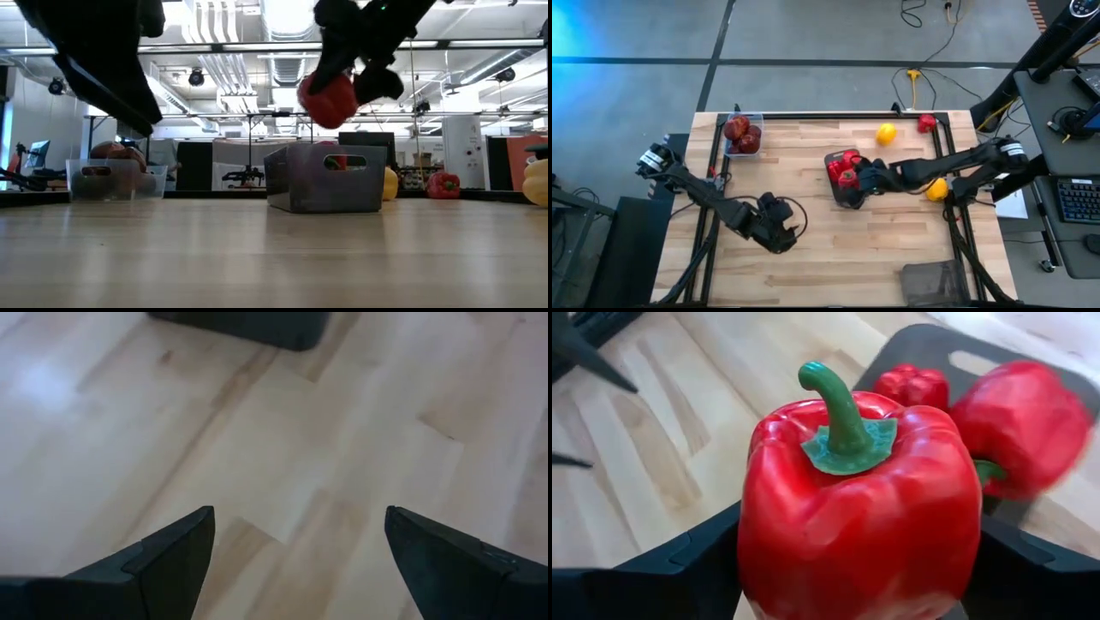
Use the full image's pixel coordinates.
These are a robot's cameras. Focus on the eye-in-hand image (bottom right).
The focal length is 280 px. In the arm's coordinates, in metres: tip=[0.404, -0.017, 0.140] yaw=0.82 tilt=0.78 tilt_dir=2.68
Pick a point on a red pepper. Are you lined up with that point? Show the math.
Red pepper: pixel (858, 504)
Where the gripper would land if lowered vertically: (851, 513)
Error right in the image ~ 0.010 m
Error up in the image ~ -0.008 m, ignoring height (the point only appears above the landing spot because of the viewpoint)
Image right, in the arm's axes = (cos(yaw), sin(yaw)) = (cos(0.82), sin(0.82)) = (0.682, 0.731)
Image up, in the arm's axes = (-sin(yaw), cos(yaw)) = (-0.731, 0.682)
Move = error right * image right + error up * image up = 0.010 * (0.682, 0.731) + (-0.008) * (-0.731, 0.682) = (0.013, 0.002) m
New position = tip + move = (0.404, -0.017) + (0.013, 0.002) = (0.417, -0.015) m
Distance to move = sqrt(0.013**2 + 0.002**2) = 0.013 m
Lined up (within 0.02 m)? 0.013 < 0.02, so yes
